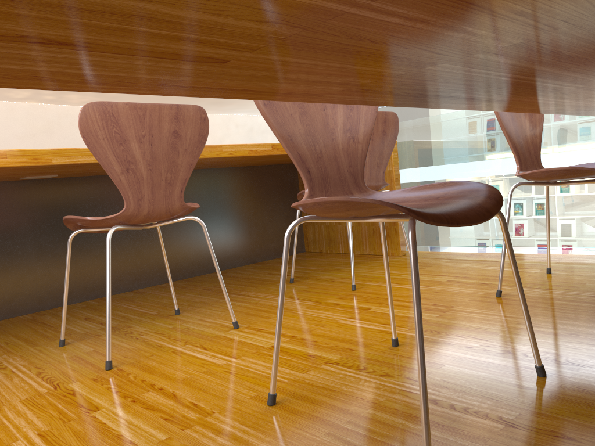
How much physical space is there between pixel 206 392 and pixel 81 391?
32cm

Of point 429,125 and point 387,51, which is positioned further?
point 429,125

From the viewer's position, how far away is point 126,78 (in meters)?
0.53

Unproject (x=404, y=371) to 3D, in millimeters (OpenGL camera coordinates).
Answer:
(234, -325, -1125)

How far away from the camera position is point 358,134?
117cm

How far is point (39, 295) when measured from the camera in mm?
2178

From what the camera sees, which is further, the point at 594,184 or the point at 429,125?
the point at 429,125

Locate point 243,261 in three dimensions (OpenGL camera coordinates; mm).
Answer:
(-303, -215, -2906)

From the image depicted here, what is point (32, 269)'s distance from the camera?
2.16m

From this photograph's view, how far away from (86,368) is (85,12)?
122 cm

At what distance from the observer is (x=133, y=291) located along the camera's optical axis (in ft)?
8.02

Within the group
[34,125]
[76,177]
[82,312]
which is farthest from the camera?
[34,125]

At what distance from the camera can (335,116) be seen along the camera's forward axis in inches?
44.8

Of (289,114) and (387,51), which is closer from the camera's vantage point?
(387,51)

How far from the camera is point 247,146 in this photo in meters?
2.02

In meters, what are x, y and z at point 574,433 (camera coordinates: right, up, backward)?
(0.43, -0.33, -0.81)

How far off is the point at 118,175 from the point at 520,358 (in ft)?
3.58

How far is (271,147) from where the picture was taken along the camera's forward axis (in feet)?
6.91

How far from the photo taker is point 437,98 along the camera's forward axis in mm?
915

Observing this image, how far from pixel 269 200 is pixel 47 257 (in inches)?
49.7

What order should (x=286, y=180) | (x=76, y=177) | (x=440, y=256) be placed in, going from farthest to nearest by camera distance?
(x=286, y=180) → (x=440, y=256) → (x=76, y=177)

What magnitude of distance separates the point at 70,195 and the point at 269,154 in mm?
916

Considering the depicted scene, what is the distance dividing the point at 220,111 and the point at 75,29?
40.9ft
